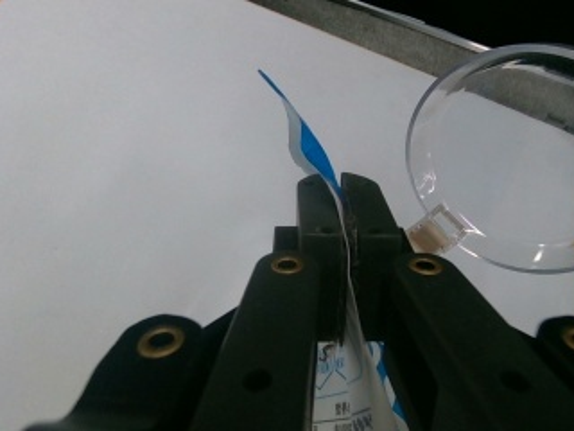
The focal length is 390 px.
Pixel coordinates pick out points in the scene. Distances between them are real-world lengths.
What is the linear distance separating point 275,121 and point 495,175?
0.615 feet

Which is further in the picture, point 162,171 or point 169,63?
point 169,63

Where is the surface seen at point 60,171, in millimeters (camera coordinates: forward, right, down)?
(265, -150, -29)

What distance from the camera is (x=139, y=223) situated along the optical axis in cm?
25.6

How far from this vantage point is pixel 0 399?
0.676 ft

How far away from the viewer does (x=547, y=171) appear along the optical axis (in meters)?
0.32

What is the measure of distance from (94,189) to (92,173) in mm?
13

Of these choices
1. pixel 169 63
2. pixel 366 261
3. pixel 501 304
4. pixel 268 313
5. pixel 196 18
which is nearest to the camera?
pixel 268 313

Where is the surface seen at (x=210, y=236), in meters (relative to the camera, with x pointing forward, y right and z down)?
(0.259, -0.050, 0.014)

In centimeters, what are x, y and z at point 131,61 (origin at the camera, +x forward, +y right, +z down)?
(31.3, -12.2, -12.1)

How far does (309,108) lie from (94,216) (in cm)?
17.7

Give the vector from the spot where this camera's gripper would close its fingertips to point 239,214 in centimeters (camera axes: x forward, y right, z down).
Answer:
(15.8, -4.8, -0.2)

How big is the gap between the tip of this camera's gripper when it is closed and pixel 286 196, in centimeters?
17.0

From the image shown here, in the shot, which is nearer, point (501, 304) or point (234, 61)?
point (501, 304)

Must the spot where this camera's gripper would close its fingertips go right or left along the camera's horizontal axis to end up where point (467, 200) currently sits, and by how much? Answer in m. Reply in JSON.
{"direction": "right", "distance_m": 0.127}

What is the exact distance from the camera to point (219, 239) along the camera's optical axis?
0.849 ft

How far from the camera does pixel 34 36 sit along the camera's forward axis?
0.31m

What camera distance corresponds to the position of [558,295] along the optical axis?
27.5cm

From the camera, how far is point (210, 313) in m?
0.24

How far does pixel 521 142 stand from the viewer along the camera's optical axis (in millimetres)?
334

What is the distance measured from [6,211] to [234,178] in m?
0.14

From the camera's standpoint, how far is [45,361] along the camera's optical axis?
8.49 inches

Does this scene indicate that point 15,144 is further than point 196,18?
No

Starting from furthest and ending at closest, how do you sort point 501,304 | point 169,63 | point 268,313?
point 169,63 → point 501,304 → point 268,313

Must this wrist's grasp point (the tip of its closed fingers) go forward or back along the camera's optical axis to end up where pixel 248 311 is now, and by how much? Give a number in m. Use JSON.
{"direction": "back", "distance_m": 0.045}

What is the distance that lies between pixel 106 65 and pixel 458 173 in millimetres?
291

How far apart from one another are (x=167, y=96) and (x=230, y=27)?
93 mm
